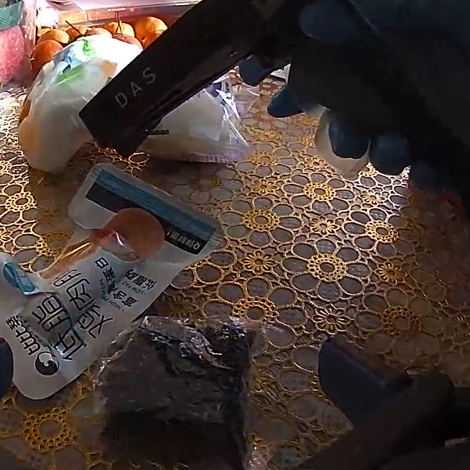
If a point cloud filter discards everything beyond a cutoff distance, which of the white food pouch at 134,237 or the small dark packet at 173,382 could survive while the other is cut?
The small dark packet
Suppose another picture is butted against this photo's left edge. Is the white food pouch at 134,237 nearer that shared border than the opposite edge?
Yes
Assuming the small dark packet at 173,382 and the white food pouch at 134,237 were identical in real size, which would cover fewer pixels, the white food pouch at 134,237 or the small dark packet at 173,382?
The white food pouch
